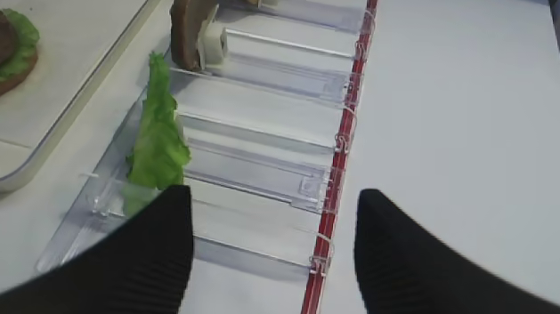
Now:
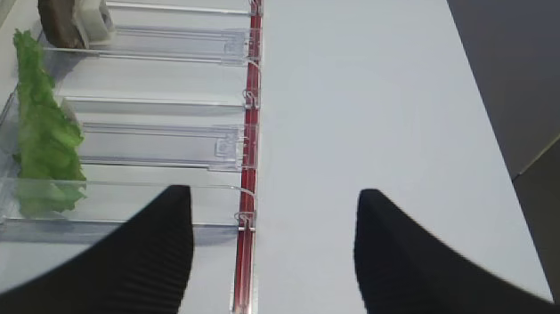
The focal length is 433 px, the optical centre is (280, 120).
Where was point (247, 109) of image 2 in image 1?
[336, 152]
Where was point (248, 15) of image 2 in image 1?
[352, 59]
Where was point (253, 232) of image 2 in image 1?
[323, 278]
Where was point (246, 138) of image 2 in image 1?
[330, 181]
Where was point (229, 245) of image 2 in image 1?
[298, 284]
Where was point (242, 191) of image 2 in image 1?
[319, 235]
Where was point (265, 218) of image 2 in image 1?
[337, 266]
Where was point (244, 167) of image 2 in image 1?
[324, 210]
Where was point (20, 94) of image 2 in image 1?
[144, 108]
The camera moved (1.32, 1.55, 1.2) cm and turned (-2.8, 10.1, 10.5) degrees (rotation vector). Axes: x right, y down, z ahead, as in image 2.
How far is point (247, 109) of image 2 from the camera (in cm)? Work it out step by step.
In image 1: (336, 152)
Lens distortion: small
Corrected for the turn = (336, 152) rotated by (2.8, -10.1, -10.5) degrees = (263, 127)
Parallax in y = 127 - 109 = 18 px
Pixels from centre = 127 - 120 = 7 px
Depth = (focal length · move down - pixels from centre · move ahead) / parallax = (433 · 1.55 - 7 · 1.2) / 18 = (671.15 - 8.4) / 18 = 662.75 / 18 = 36.8 cm
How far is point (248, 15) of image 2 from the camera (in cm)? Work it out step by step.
In image 1: (352, 59)
Lens distortion: small
Corrected for the turn = (352, 59) rotated by (2.8, -10.1, -10.5) degrees = (262, 33)
Parallax in y = 33 - 15 = 18 px
Pixels from centre = 33 - 120 = -87 px
Depth = (focal length · move down - pixels from centre · move ahead) / parallax = (433 · 1.55 - (-87) · 1.2) / 18 = (671.15 - (-104.4)) / 18 = 775.55 / 18 = 43.1 cm
